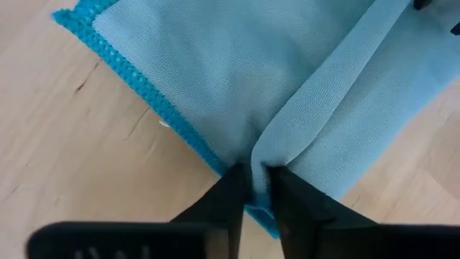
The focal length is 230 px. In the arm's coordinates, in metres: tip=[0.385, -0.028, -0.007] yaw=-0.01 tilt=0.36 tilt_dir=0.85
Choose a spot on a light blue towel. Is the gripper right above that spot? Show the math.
Light blue towel: at (288, 82)
Where the gripper would land: (253, 172)
Offset right in the image ≈ 0.018 m
Offset up in the image ≈ 0.042 m
Image right, in the arm's axes = (cos(yaw), sin(yaw)) = (cos(-0.01), sin(-0.01)) = (1.000, -0.010)
Image up, in the arm's axes = (-sin(yaw), cos(yaw)) = (0.010, 1.000)
Move = offset right × image right + offset up × image up = 0.018 × (1.000, -0.010) + 0.042 × (0.010, 1.000) = (0.018, 0.042) m
Target = tip + move = (0.385, -0.028) + (0.018, 0.042) = (0.403, 0.014) m
Length of the move = √(0.018² + 0.042²) = 0.046 m
Lined up (within 0.02 m)? 0.046 ≥ 0.02, so no
